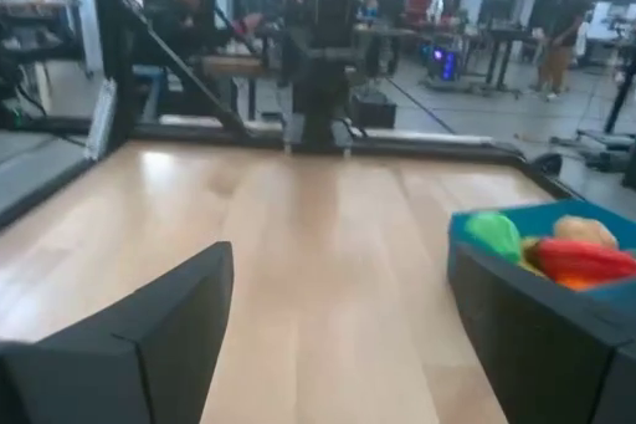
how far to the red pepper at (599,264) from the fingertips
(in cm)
That's about 34.0 cm.
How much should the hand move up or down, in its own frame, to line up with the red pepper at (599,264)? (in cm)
Move 11.4 cm down.
